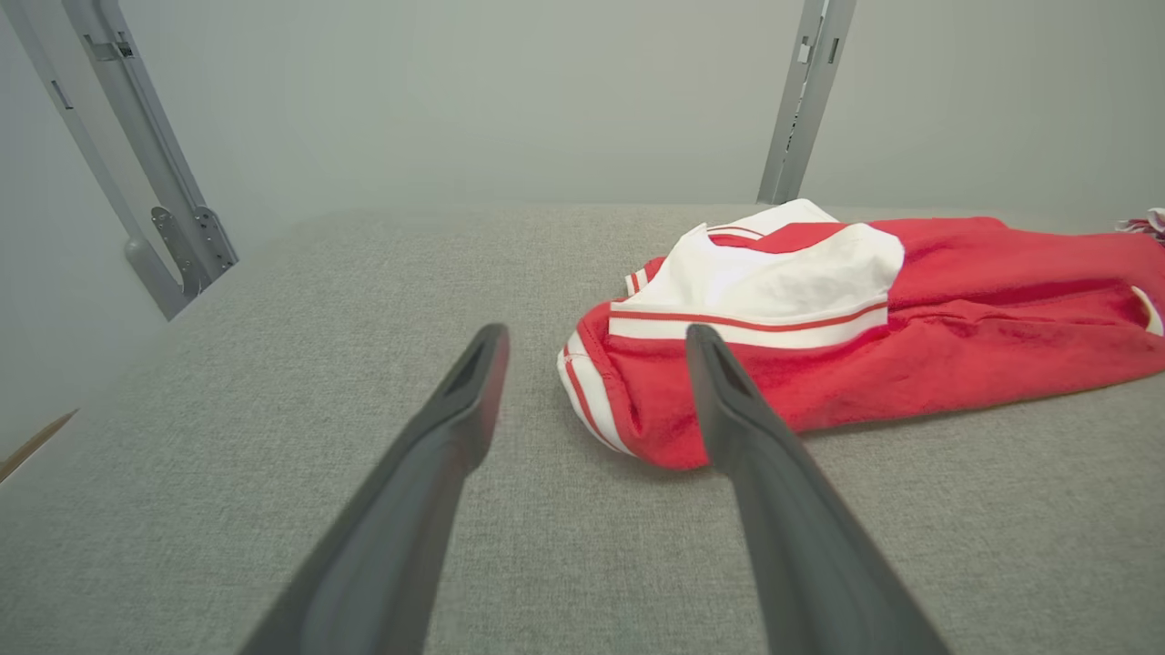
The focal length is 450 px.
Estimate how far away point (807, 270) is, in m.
0.231
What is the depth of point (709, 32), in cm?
63.5
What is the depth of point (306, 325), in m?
0.290
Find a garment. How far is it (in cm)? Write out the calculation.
Pixel: (910, 308)
Endpoints: (844, 222), (883, 420)
Size in the image = √((883 − 844)² + (420 − 222)²) = 202 px
Physical size ≈ 11.1 cm
Depth = focal length × physical size / size in the image = 450 × 11.1 / 202 = 24.7 cm
